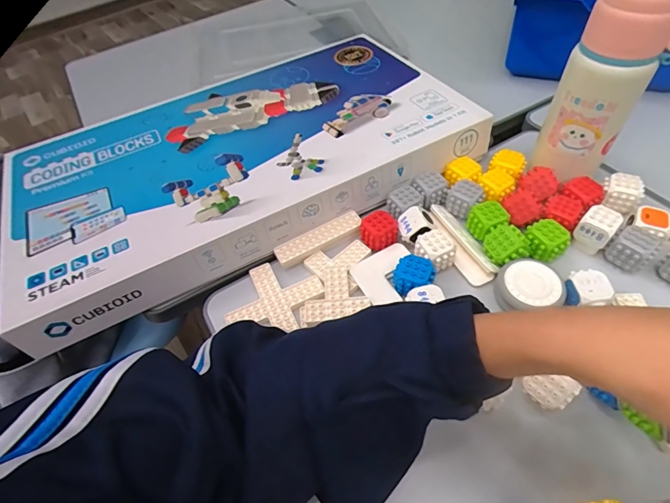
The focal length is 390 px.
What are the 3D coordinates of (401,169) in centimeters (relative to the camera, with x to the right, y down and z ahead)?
(7.5, -9.2, 44.0)

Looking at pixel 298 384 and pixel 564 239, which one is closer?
pixel 298 384

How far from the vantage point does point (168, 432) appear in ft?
0.753

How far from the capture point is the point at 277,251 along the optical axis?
417 millimetres

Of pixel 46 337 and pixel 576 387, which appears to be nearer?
pixel 576 387

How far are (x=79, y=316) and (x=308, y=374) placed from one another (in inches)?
9.81

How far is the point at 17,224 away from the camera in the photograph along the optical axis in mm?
407

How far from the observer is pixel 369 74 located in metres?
0.549

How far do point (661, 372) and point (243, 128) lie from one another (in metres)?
0.464

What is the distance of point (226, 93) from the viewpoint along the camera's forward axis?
21.26 inches

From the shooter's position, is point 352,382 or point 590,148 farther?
point 590,148

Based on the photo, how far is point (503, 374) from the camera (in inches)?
8.40

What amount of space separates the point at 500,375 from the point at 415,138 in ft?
1.007

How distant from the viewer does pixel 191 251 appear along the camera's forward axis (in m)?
0.371

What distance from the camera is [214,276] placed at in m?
0.407

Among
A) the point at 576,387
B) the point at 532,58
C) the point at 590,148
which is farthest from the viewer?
the point at 532,58

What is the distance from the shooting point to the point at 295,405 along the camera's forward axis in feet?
0.781

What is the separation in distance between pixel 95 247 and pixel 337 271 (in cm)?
24.2

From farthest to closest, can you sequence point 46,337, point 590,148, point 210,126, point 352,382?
1. point 210,126
2. point 590,148
3. point 46,337
4. point 352,382

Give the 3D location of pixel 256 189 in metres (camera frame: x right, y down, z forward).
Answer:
(-0.084, -0.066, 0.415)

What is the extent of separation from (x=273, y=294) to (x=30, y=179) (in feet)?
1.070

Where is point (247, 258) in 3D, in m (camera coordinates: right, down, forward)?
(-0.093, 0.007, 0.414)

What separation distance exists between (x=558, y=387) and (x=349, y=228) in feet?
0.799
